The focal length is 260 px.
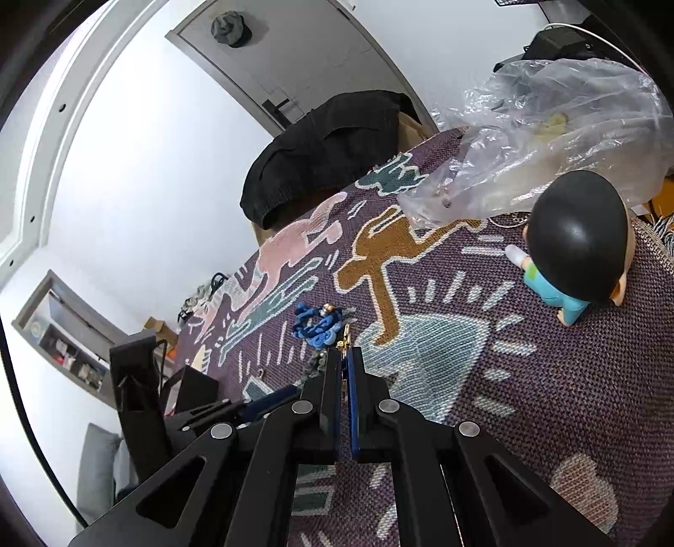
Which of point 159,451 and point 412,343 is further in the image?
point 412,343

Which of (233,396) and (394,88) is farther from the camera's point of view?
(394,88)

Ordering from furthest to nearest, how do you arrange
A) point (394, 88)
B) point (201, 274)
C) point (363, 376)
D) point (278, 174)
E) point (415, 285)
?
point (201, 274)
point (394, 88)
point (278, 174)
point (415, 285)
point (363, 376)

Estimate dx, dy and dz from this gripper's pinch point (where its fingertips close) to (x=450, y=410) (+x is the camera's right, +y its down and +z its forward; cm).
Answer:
(6.7, 3.8, 1.0)

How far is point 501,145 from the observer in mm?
133

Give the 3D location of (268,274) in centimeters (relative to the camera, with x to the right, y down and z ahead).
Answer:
(-13.1, -2.8, 45.4)

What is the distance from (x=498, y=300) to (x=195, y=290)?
2313 mm

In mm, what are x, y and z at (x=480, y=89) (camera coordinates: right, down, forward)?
(156, -225, 193)

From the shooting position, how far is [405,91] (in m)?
1.24

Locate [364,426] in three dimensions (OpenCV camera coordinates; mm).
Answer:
(7, 43, 74)

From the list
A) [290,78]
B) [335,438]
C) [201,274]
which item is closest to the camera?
[335,438]

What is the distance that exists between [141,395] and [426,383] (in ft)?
0.58

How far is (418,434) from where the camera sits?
6.5cm

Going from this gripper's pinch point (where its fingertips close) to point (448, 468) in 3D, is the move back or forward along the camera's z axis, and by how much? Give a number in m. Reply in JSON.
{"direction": "back", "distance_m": 0.069}

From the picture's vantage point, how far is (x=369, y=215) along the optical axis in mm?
349

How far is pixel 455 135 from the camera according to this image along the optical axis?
31.7cm

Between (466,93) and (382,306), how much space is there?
26.4cm

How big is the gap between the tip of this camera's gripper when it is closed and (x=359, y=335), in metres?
0.10

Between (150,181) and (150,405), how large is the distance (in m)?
1.97

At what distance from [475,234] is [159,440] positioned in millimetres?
284

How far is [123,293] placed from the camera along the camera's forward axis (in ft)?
6.23

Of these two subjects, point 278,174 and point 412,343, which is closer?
point 412,343

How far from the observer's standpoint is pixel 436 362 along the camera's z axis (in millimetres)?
167

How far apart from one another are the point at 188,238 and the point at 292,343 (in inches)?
72.98

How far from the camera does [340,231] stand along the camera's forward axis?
37.9 centimetres

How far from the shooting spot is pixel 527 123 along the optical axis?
14.8 centimetres

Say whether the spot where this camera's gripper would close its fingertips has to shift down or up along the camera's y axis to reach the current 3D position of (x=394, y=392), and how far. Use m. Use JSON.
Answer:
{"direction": "down", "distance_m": 0.038}
